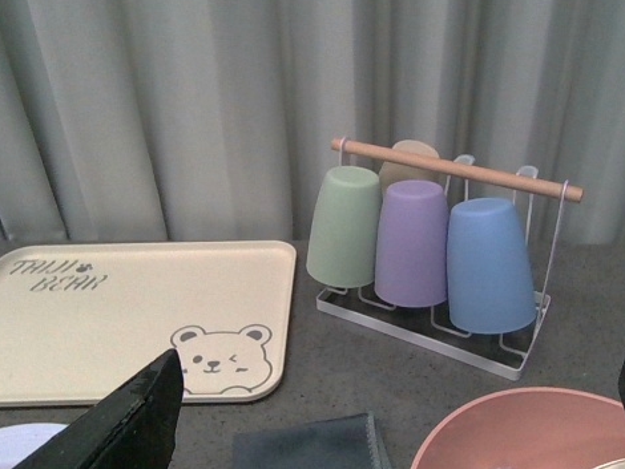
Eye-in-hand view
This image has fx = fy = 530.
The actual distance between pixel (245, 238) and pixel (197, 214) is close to 7.3 centimeters.
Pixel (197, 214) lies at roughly 73.9 centimeters from the camera.
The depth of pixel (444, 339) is 53.4 centimeters.
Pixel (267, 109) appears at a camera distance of 66.6 centimeters.
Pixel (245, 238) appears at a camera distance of 74.6 centimeters.
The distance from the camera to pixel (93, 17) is 60.8 centimeters.
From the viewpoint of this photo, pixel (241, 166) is 69.1 centimeters away.
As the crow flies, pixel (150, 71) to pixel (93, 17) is 8.1 centimeters.
